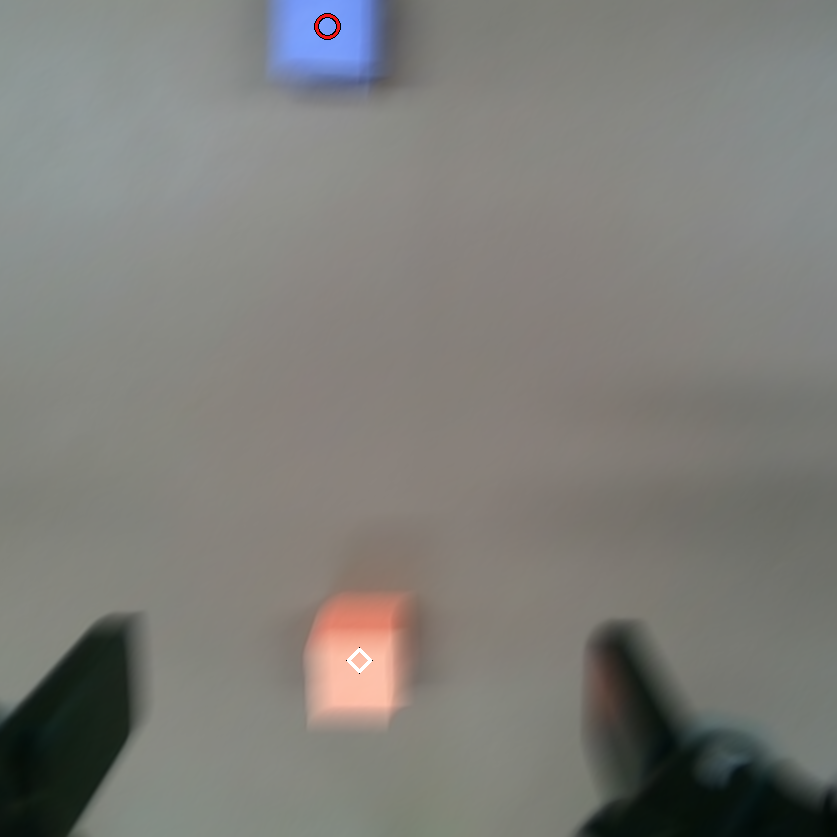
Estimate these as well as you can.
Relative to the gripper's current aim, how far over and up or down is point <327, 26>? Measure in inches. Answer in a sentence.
In the plane at right angles to the fingers, the tool must move to align with point <327, 26> by 1.7 in to the left and 9.0 in up.
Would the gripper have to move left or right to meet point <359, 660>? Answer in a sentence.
Aligning the TCP with point <359, 660> requires a shift to the left.
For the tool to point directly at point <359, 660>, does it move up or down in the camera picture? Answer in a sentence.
To be aimed dead at point <359, 660>, I should move in my camera view down.
